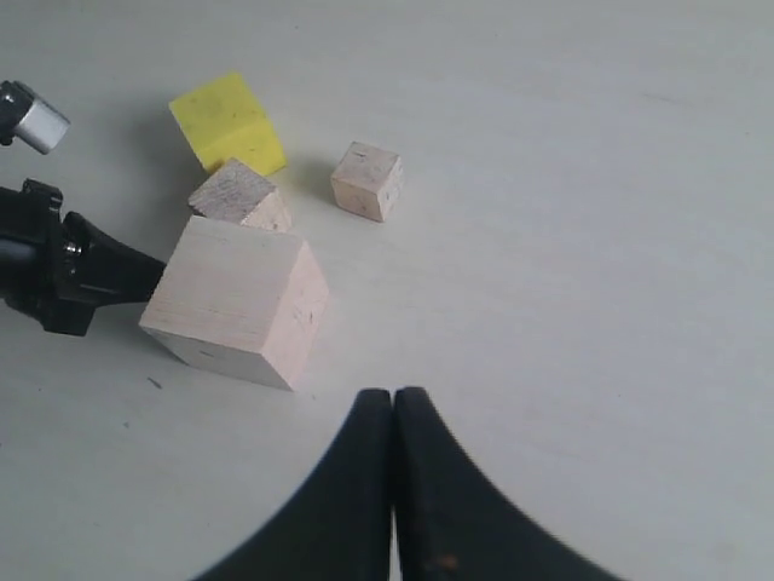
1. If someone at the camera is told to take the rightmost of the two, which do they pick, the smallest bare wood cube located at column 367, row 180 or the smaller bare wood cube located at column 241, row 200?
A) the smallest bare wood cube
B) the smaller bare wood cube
A
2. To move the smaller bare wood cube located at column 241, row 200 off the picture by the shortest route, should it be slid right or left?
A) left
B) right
A
